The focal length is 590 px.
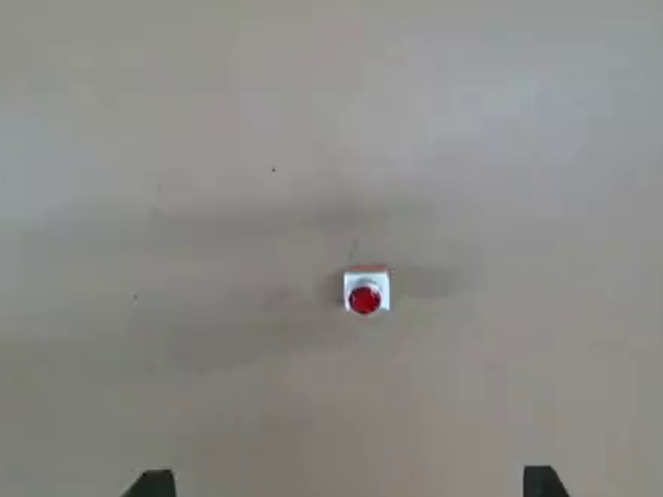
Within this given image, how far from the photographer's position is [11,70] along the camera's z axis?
0.552 meters

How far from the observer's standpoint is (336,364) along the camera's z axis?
21.92 inches

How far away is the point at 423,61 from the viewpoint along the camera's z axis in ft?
1.671

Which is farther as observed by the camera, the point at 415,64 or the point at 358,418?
the point at 358,418

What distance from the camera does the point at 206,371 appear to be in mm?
573

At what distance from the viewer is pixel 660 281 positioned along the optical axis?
0.511 metres

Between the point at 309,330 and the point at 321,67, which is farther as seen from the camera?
the point at 309,330

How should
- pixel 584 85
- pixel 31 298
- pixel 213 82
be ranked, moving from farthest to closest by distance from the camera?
pixel 31 298 > pixel 213 82 > pixel 584 85

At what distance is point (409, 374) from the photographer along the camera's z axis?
1.805 feet

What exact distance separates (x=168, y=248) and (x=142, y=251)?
25 millimetres

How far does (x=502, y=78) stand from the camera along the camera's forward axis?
1.651 feet

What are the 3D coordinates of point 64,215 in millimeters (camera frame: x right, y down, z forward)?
(-244, -30, 566)

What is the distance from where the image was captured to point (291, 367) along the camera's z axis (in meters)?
0.562

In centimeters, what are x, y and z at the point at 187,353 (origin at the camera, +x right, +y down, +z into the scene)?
(-13.5, 10.0, 57.2)

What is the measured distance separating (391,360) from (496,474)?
0.155 meters

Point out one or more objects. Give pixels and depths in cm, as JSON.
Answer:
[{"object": "red button switch", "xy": [367, 295], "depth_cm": 49.5}]

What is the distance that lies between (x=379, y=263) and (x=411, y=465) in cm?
20.2

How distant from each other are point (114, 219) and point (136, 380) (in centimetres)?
15.5
